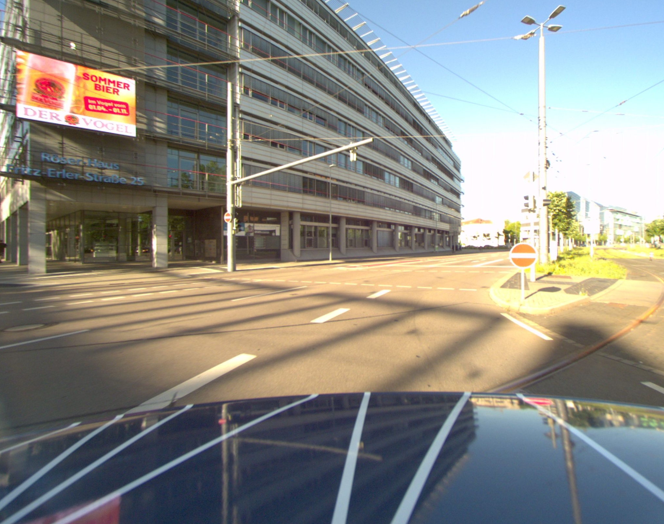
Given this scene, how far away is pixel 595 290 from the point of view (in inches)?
333

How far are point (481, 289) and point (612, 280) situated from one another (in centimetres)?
613

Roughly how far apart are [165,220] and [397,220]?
26.2m

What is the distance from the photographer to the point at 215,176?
23.9m

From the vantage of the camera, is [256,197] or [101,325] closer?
[101,325]

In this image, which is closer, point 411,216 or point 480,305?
point 480,305

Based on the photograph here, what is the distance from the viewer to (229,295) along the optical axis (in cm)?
1022

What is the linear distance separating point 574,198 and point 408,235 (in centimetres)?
2373

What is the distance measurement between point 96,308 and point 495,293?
1077cm

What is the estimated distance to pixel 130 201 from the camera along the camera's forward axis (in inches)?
754

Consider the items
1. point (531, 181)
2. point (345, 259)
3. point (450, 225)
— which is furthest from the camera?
point (450, 225)

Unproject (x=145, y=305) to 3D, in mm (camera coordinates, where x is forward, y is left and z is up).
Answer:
(9005, 5050, -1163)

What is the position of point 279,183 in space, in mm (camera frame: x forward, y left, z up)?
(23545, 3908, 6161)

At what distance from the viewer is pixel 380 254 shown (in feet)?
116

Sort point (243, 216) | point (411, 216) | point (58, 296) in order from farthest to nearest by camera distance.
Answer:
1. point (411, 216)
2. point (243, 216)
3. point (58, 296)

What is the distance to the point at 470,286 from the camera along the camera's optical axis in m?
9.89

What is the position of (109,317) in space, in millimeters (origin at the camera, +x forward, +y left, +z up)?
(7599, 5019, -1237)

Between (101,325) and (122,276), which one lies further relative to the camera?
(122,276)

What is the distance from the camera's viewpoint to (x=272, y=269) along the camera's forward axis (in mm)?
20927

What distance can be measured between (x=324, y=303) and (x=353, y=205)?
75.8 ft

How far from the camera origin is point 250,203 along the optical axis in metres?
22.0

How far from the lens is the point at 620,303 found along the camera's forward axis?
22.2 ft

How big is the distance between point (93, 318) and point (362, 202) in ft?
89.1
